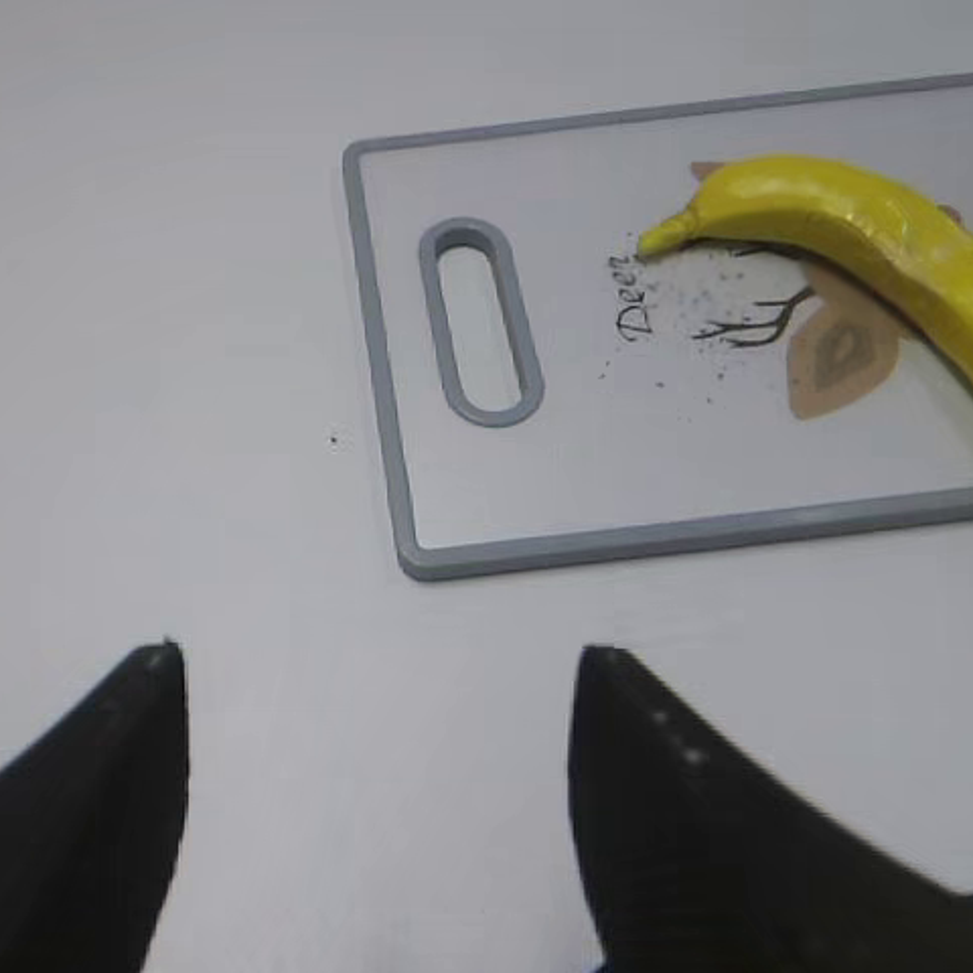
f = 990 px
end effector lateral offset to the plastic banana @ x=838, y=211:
18.8cm right
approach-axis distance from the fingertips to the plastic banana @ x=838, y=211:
31.2cm
